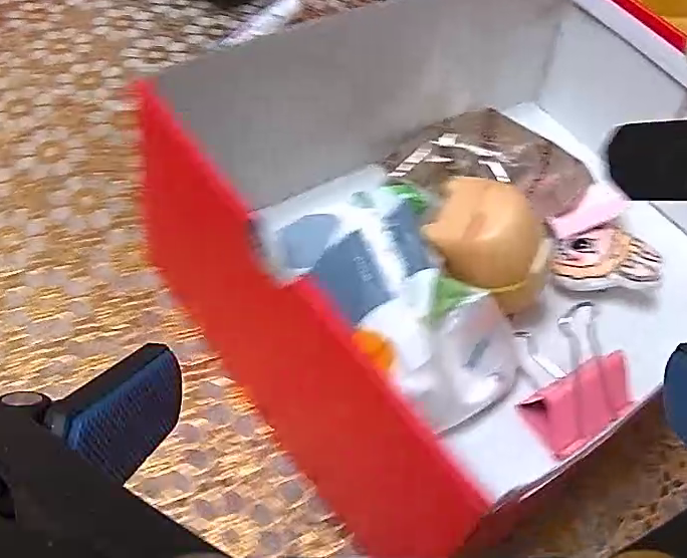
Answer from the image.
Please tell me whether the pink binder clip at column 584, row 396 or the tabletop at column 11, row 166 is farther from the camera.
the tabletop
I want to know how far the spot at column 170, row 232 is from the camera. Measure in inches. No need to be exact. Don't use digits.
thirteen inches
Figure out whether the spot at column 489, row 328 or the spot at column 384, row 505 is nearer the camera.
the spot at column 384, row 505
